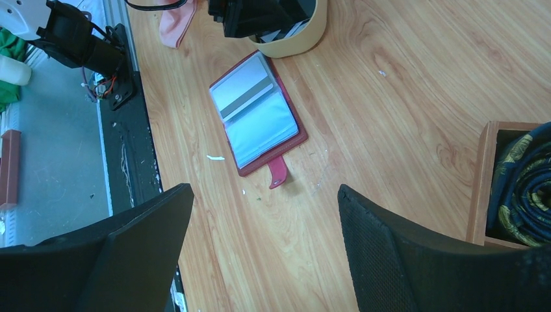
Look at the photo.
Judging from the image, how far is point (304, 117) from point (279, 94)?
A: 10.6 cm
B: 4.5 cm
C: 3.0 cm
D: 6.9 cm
B: 4.5 cm
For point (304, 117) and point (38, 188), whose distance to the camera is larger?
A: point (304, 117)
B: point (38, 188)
B: point (38, 188)
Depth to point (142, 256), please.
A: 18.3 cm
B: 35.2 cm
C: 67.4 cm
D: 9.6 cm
D: 9.6 cm
